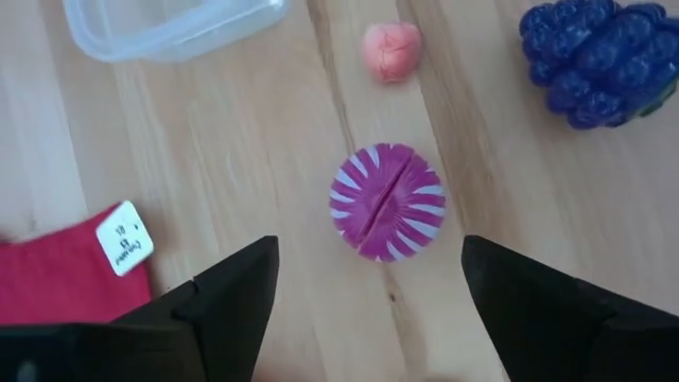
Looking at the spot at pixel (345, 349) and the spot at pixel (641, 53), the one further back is the spot at pixel (345, 349).
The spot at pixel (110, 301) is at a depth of 0.22 m.
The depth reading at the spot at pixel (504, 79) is 0.17 m.
